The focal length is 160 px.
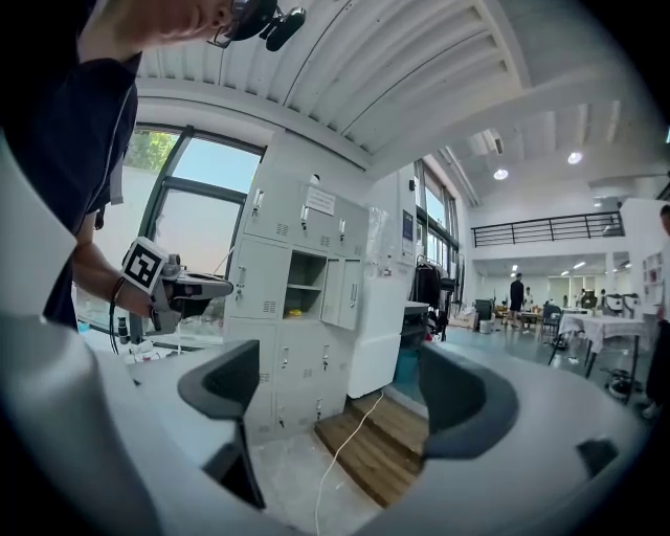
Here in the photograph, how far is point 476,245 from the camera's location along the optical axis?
427.7cm

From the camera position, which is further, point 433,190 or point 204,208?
point 433,190

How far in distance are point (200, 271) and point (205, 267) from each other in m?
0.06

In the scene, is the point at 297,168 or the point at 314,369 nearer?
the point at 314,369

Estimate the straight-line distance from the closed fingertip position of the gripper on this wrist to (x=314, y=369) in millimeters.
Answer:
1068

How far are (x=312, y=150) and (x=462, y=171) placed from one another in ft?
16.46

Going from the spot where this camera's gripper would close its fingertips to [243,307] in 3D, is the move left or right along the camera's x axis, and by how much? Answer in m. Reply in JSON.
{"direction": "left", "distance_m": 0.472}

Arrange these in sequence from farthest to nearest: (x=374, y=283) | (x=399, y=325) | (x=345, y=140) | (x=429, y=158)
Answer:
(x=429, y=158) → (x=345, y=140) → (x=399, y=325) → (x=374, y=283)

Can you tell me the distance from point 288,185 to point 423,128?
1.46 m

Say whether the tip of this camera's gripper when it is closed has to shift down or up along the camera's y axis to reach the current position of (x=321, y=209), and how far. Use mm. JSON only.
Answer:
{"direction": "up", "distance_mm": 425}

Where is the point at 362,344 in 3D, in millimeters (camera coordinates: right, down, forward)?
(208, 592, 1096)

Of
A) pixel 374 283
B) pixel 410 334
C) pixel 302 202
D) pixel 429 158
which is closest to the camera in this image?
pixel 302 202

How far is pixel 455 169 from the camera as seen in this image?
3700 millimetres

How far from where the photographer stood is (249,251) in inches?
30.67

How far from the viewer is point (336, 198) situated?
3.566ft

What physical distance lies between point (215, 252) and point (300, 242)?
3.178ft

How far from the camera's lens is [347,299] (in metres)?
0.92

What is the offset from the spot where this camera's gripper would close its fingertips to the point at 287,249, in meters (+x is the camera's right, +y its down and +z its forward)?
(-0.267, -0.144, 0.784)

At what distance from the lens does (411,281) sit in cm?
238.7

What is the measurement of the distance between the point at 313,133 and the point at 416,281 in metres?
2.46

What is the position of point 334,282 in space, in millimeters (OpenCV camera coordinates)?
(-2, 105, 992)

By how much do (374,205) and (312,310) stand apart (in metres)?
1.55

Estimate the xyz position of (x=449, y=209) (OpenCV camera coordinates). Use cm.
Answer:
(381.3, -184.7, 442.6)

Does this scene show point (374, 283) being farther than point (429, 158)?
No

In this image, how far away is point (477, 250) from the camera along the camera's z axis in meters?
4.16

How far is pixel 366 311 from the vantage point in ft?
3.78

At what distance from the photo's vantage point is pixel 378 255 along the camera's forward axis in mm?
1318
